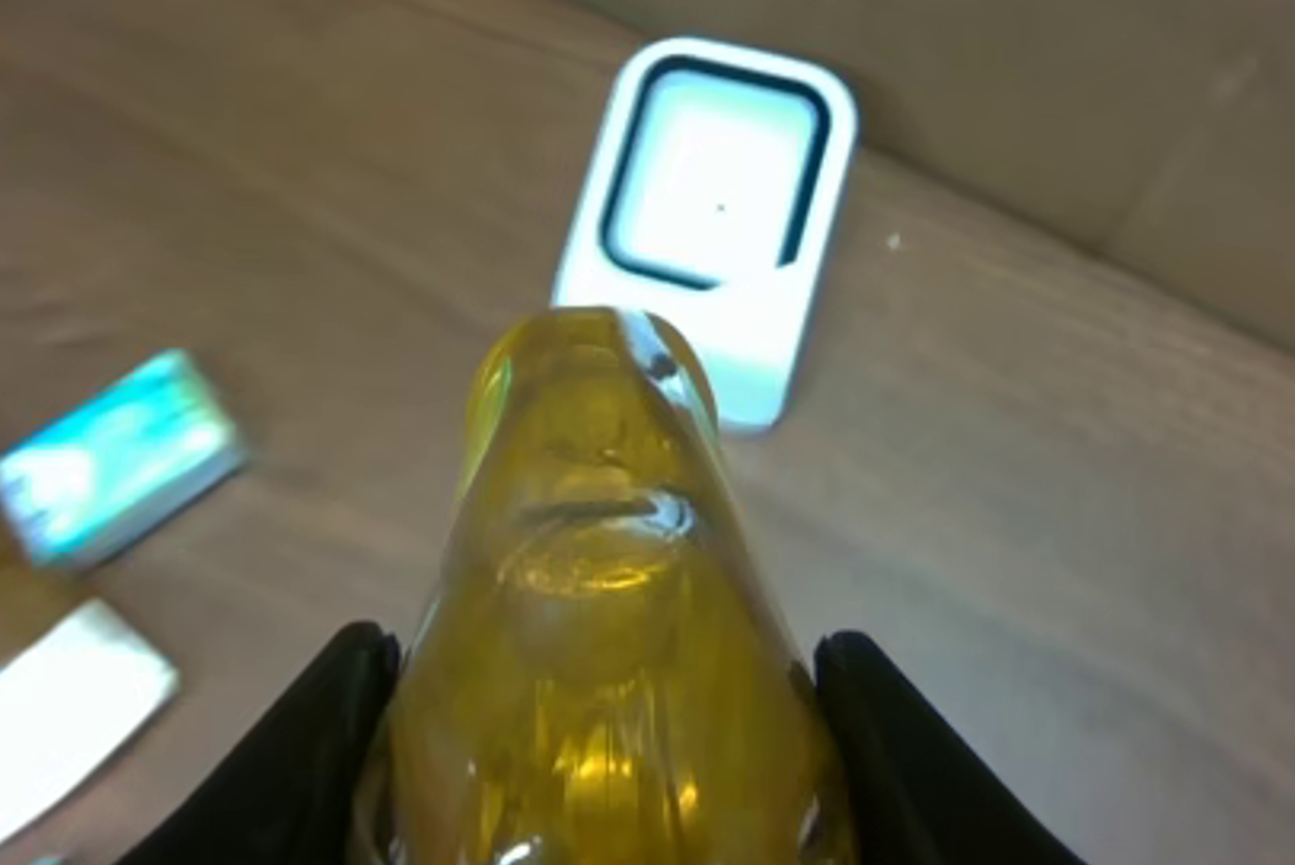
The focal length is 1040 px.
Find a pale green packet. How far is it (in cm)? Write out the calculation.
Pixel: (116, 467)
Opposite edges: (79, 410), (155, 524)
Span in the image = sqrt((155 - 79)^2 + (524 - 410)^2) = 137 px
Physical span: about 5.2 cm
Depth = focal length * physical span / span in the image = 1040 * 5.2 / 137 = 39.5 cm
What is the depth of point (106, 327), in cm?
43.7
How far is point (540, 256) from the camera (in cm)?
44.2
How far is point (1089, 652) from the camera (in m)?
0.36
